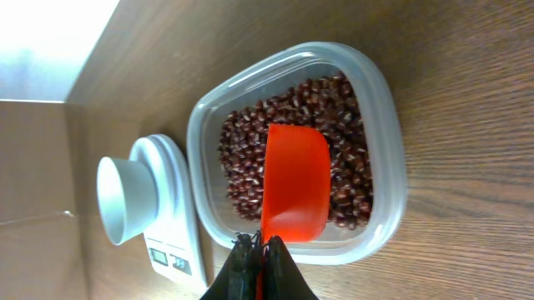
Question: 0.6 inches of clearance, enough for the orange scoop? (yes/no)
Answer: no

